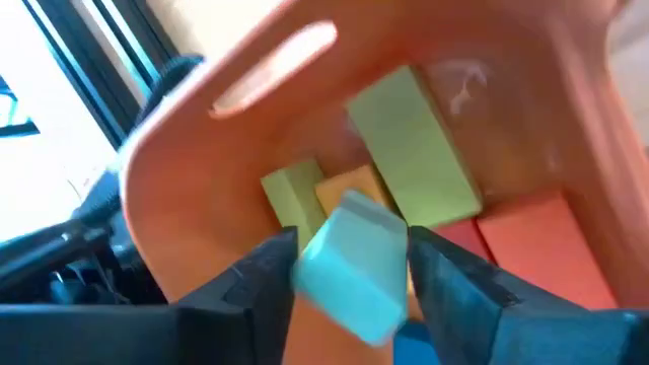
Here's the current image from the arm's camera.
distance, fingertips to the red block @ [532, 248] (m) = 0.065
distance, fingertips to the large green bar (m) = 0.041
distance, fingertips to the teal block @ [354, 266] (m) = 0.028
